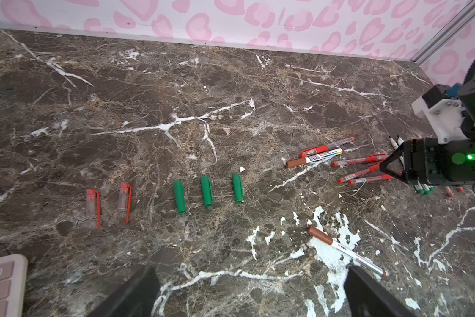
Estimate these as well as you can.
* **the brown cap at pixel (315, 232) range from camera (centimetres):** 31
* **L/R of the red pen at pixel (315, 150) w.r.t. gripper:** right
* **sideways alignment to the brown cap at pixel (315, 232) (centimetres; count right as positive):** 11
* **the red pen at pixel (315, 150) depth along approach from the fingertips (centimetres):** 29
